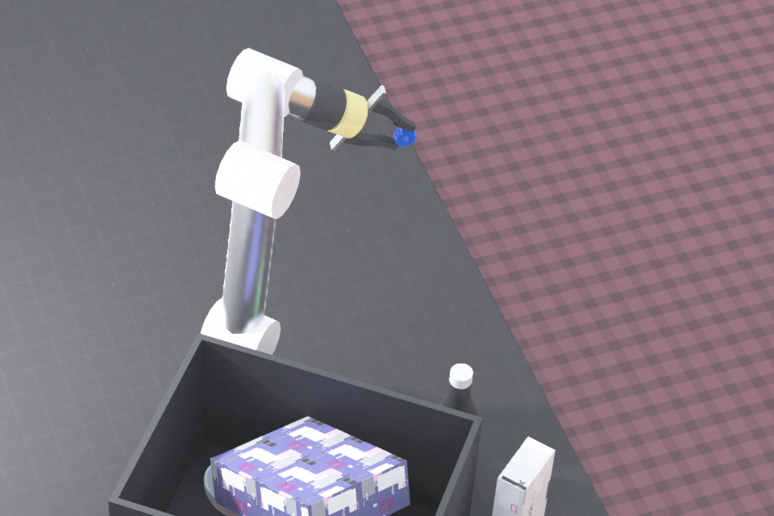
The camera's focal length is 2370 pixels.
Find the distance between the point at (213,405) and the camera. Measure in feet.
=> 10.7
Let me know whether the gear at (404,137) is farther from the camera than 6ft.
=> Yes.
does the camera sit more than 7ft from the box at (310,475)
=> Yes.
